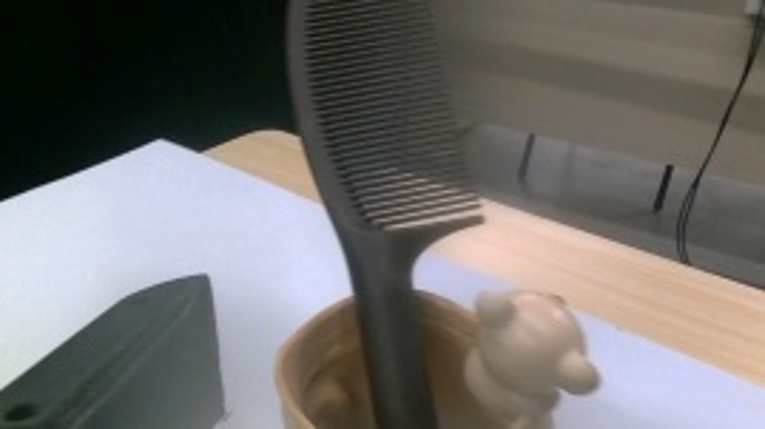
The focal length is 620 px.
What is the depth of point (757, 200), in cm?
175.7
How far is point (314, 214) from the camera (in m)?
0.392
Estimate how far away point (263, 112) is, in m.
1.488
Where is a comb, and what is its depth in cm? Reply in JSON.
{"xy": [362, 58], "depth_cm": 19.5}
